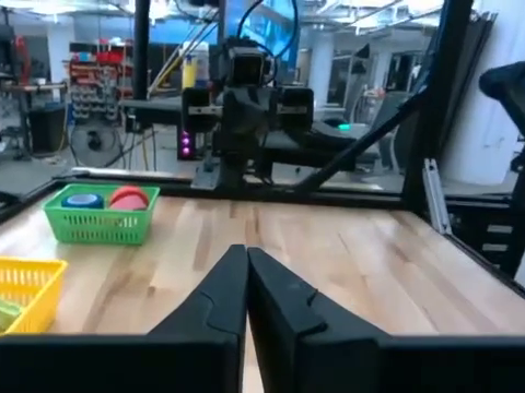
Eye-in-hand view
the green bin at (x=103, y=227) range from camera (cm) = 49.3
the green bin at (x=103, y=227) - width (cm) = 14.4
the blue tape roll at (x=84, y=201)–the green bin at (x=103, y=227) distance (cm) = 5.8
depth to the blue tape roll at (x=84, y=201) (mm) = 520
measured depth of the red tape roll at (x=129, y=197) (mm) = 563
